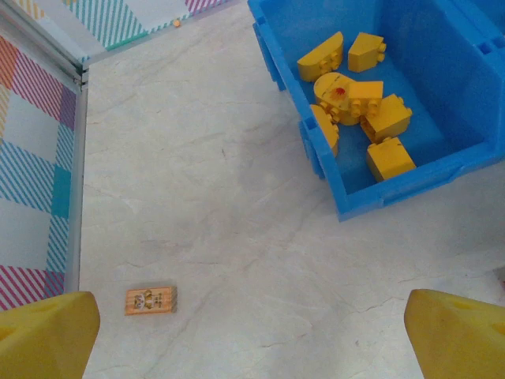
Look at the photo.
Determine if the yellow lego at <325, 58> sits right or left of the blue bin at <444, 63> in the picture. left
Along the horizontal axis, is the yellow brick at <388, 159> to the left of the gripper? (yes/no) no
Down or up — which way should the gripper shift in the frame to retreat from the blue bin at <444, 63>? down
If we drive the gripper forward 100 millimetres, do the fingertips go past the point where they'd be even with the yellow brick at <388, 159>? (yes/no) no
